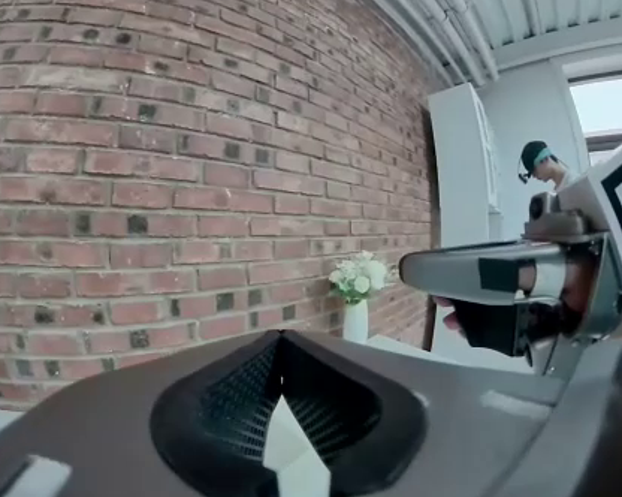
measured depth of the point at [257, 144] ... 0.509 m
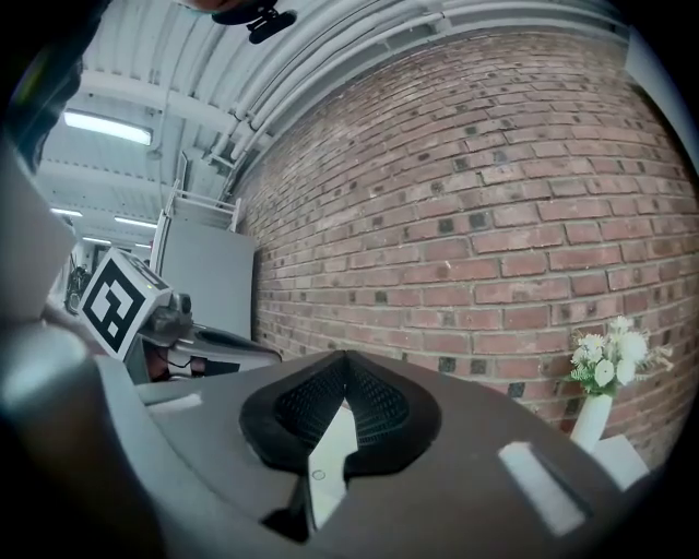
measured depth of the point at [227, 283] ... 0.773 m
